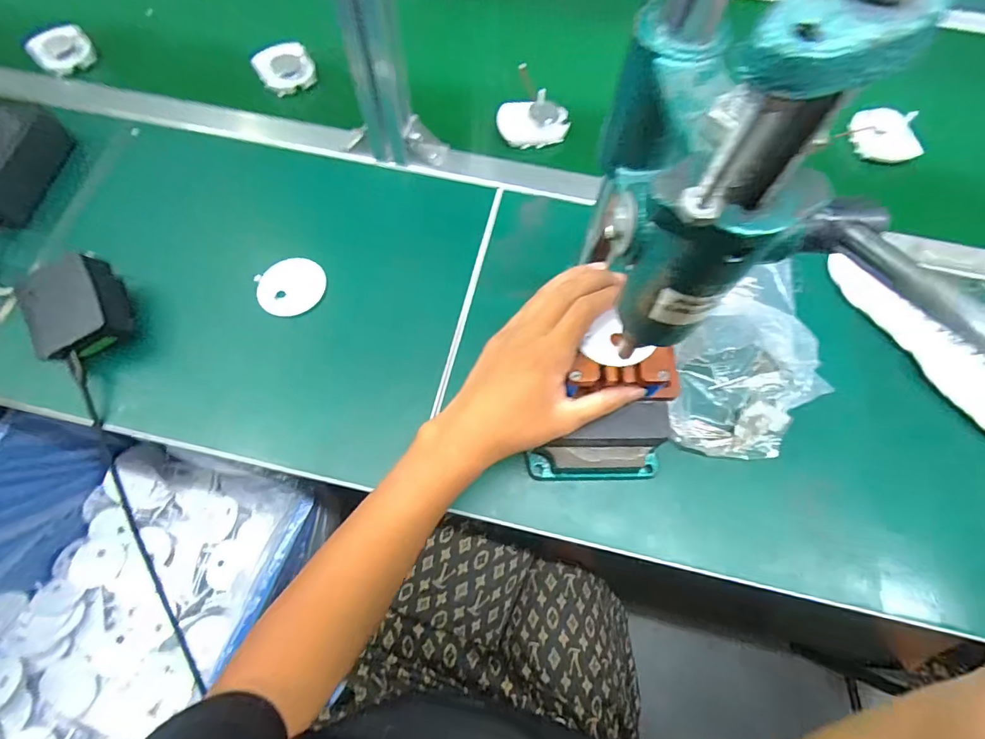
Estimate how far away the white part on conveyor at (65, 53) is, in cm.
55.7
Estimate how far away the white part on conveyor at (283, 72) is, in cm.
56.7
